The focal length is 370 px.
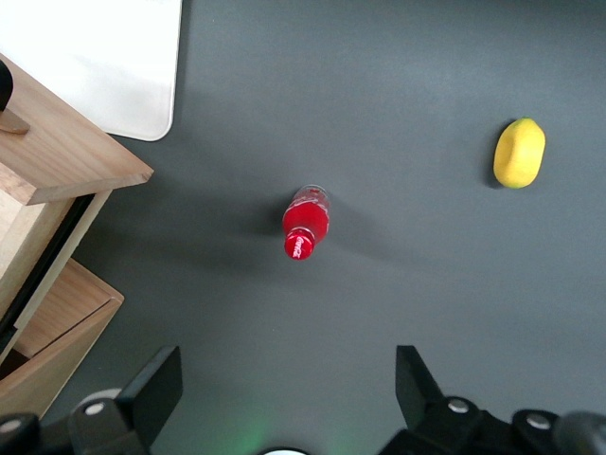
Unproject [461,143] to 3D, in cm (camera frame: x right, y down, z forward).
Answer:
(20.4, -11.2, 48.1)

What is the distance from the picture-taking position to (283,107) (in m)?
0.486

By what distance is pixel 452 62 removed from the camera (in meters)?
0.455

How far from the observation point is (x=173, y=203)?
53.6 cm

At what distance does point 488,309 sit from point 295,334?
29.6 centimetres

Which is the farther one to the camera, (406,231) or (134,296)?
(134,296)

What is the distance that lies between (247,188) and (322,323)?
0.240 m

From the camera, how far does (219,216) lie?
0.536m

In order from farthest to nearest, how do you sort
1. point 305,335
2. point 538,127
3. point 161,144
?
point 305,335 > point 161,144 > point 538,127

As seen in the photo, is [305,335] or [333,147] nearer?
[333,147]

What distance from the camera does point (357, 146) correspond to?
49.3cm

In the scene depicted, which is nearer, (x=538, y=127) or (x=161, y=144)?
(x=538, y=127)

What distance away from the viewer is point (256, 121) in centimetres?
49.4

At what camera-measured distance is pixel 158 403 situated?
0.396ft

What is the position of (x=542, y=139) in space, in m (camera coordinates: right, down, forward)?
(0.280, -0.105, 0.432)

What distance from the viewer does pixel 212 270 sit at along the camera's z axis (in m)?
0.562

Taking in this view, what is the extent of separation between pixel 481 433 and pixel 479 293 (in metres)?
0.499

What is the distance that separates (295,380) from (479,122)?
0.481 meters

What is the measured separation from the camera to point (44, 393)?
20.67 inches

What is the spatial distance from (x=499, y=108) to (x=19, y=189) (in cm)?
50.7

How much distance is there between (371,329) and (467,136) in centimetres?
31.3

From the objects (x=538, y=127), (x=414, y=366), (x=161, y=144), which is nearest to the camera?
(x=414, y=366)

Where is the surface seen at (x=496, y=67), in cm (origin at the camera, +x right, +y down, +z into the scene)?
(23.7, -20.1, 45.3)
